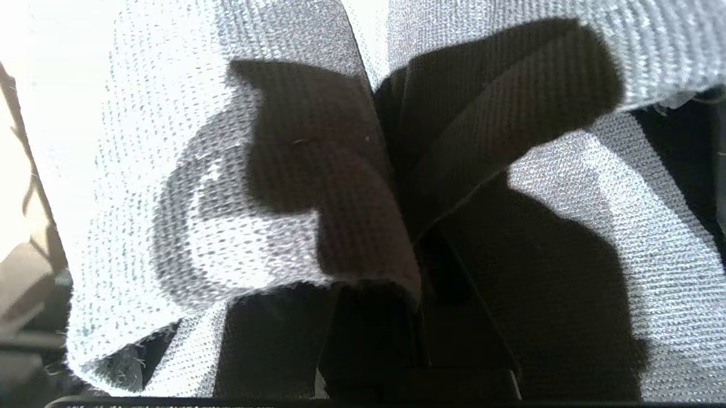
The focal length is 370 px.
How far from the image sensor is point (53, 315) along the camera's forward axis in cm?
36.6

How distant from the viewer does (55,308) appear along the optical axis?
372 mm

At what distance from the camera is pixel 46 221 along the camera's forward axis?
464 millimetres

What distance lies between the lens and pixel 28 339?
1.096 feet

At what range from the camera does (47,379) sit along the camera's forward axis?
0.977 feet
